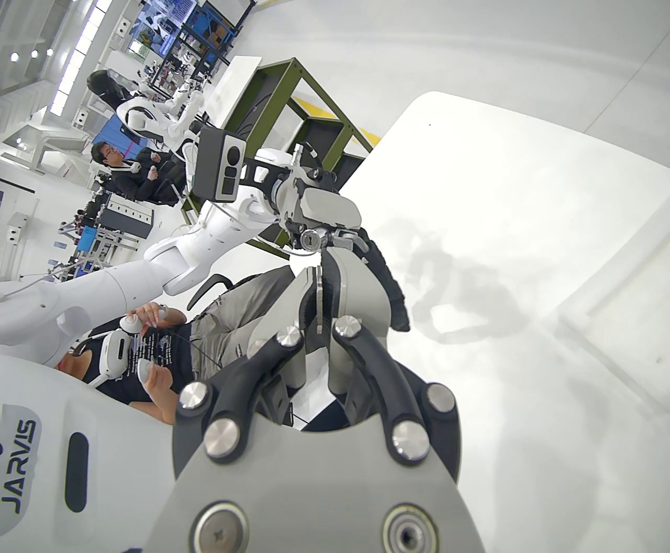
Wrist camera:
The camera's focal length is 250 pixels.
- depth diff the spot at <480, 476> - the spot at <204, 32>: -375.7cm
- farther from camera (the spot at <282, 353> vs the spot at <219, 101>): the spot at <219, 101>
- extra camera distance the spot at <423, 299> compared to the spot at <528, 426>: 15.3cm
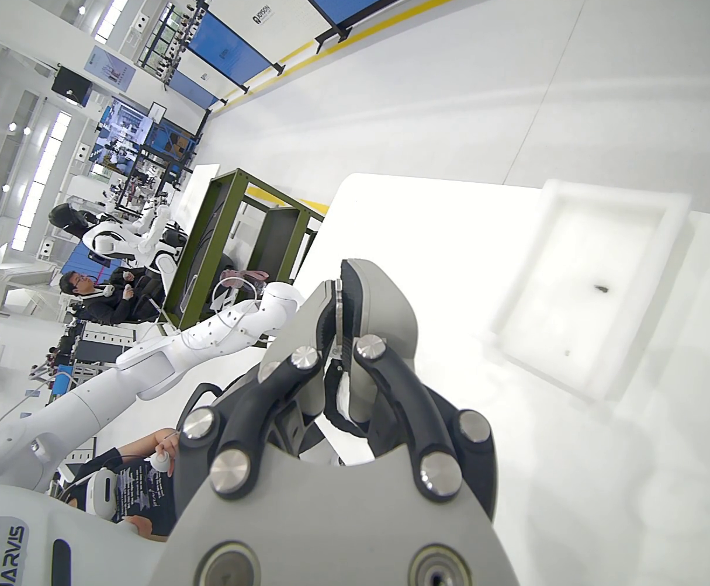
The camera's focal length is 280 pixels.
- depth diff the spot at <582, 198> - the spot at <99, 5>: -302.8cm
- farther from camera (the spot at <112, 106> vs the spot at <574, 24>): the spot at <112, 106>
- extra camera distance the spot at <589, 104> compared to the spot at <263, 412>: 88.1cm
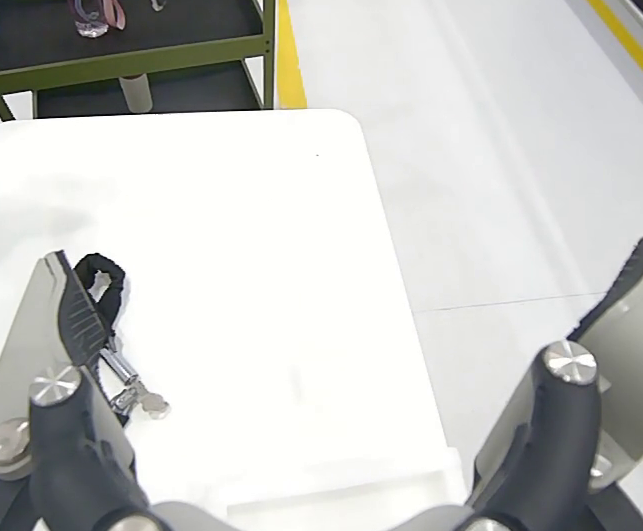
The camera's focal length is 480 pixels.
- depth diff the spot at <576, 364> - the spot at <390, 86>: -162.1cm
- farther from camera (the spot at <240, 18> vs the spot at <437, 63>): the spot at <437, 63>
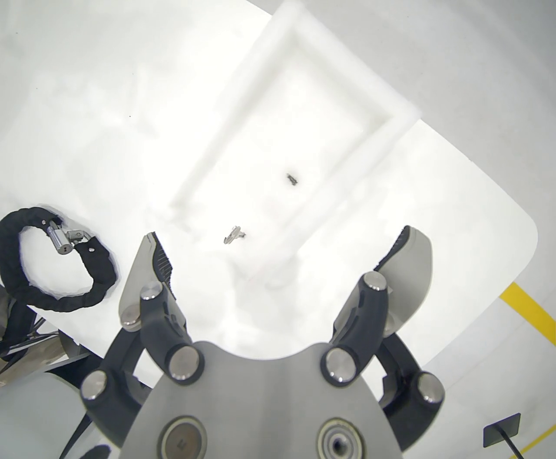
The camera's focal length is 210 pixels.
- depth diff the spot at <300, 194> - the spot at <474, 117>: -46.2cm
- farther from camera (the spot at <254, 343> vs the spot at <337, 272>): the spot at <254, 343>
